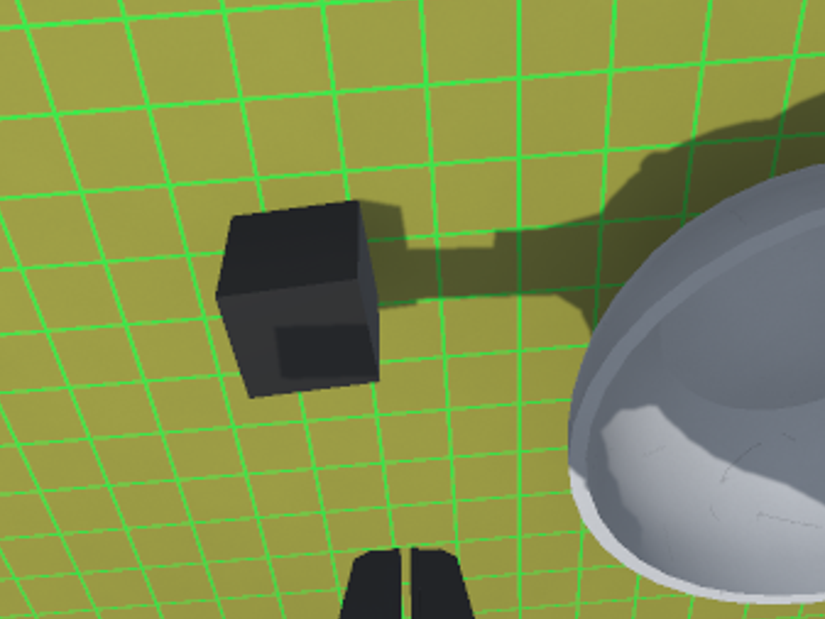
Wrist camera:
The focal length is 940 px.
**Could you estimate how far the cube is from the camera? Answer in centimeters. Number only.**
15.1

**Tell me whether the cube is left or right of the end effector.**
left

**My fingers vs the point at (255, 260): how far apart, left to right? Answer in centimeters. Number only. Count right as positive.**
-2.4

**How far forward must the end effector still travel before its fingertips draw even with the point at (255, 260)? Answer in centimeters. Number only.**
5.7

**depth of the point at (400, 319)
Answer in centimeters. Number only.**
18.5

